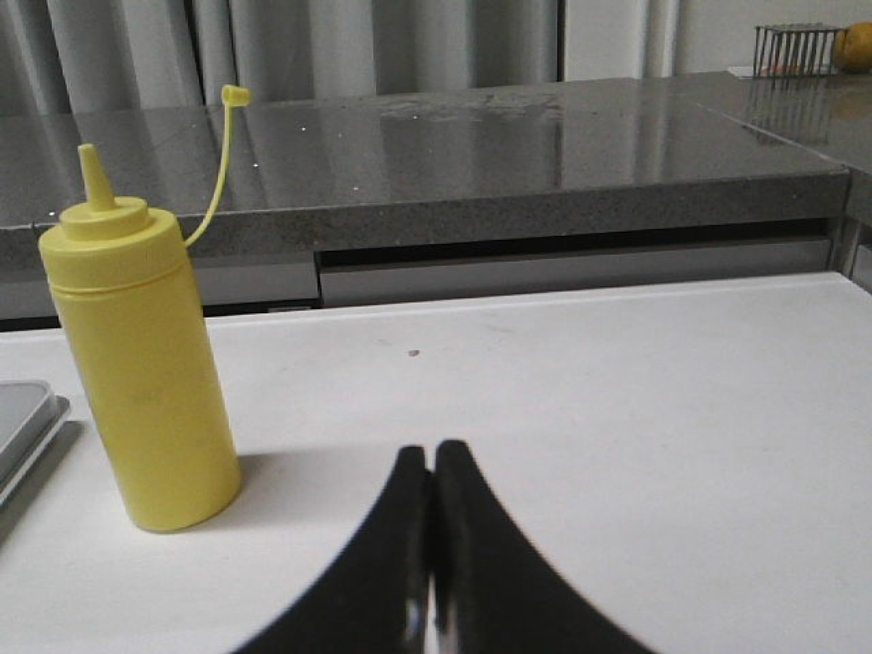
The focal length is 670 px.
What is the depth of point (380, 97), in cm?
108.1
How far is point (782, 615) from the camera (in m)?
0.297
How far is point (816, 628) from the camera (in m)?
0.290
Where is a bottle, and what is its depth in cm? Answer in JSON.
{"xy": [126, 296], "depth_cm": 30.7}
